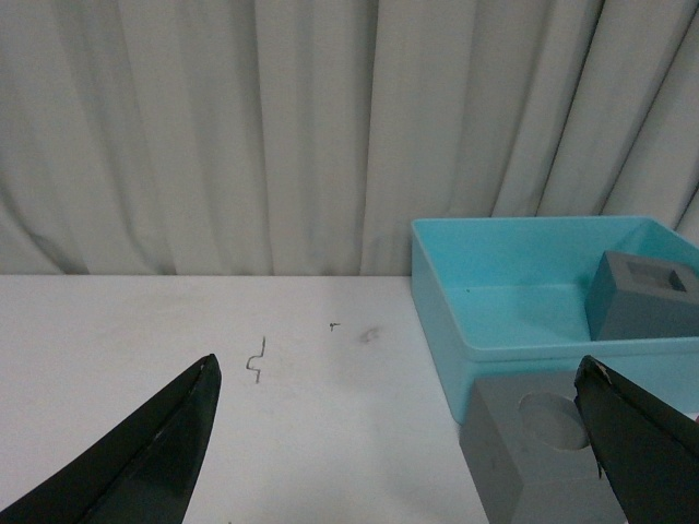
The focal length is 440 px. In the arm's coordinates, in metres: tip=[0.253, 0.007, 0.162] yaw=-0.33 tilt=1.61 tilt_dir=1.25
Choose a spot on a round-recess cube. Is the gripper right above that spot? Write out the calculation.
Round-recess cube: at (535, 454)
Where the gripper would land: below the picture
Offset right in the picture ≈ 0.119 m
Offset up in the picture ≈ 0.113 m
Picture right, in the arm's axes = (cos(yaw), sin(yaw)) = (cos(-0.33), sin(-0.33)) = (0.946, -0.324)
Picture up, in the arm's axes = (-sin(yaw), cos(yaw)) = (0.324, 0.946)
Move = offset right · picture right + offset up · picture up = 0.119 · (0.946, -0.324) + 0.113 · (0.324, 0.946) = (0.149, 0.068) m
New position = tip + move = (0.253, 0.007) + (0.149, 0.068) = (0.402, 0.075) m
Distance to move = √(0.149² + 0.068²) = 0.164 m
Lined up (within 0.02 m)? 0.164 ≥ 0.02, so no
